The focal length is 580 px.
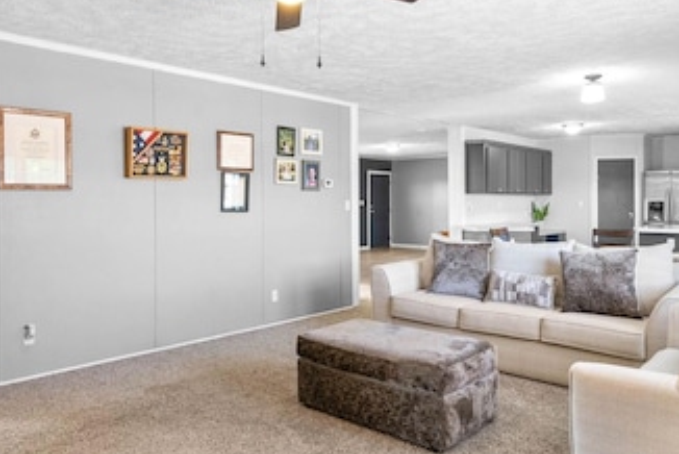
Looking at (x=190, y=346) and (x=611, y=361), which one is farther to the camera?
(x=190, y=346)

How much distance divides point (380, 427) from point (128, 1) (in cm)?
270

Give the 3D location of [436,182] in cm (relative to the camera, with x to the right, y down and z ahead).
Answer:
(214, -104, 1330)

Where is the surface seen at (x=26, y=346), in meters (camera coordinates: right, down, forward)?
(-2.17, 0.82, 3.91)

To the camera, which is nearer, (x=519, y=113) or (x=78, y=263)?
(x=78, y=263)

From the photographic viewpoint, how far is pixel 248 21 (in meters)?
3.55

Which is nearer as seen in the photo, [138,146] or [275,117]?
[138,146]

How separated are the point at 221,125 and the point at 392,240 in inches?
363

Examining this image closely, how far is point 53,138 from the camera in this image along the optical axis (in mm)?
3981

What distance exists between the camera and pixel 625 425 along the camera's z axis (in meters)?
1.95

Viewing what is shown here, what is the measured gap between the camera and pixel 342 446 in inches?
116

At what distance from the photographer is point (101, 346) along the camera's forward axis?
14.2 ft

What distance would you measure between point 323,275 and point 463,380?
132 inches

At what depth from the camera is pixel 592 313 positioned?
4.01 m

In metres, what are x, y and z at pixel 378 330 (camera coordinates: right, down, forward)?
(0.22, 0.61, 3.54)

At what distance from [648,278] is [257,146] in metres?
3.36

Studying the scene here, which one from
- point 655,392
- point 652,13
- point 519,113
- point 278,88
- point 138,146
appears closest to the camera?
point 655,392

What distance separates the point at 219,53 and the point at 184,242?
1.62m

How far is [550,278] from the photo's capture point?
4.36 metres

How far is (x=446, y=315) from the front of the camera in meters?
4.40

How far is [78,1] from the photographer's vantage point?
312 cm

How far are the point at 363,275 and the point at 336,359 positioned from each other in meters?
6.27

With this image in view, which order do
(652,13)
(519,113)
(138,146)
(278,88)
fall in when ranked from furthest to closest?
(519,113) > (278,88) > (138,146) > (652,13)
